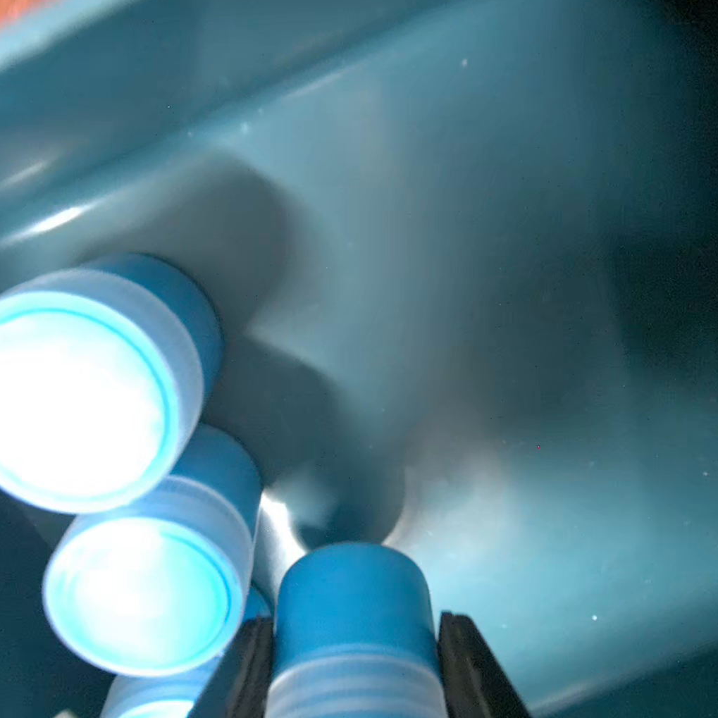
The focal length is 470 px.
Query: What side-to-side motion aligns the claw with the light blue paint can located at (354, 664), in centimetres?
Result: 0.2 cm to the left, approximately.
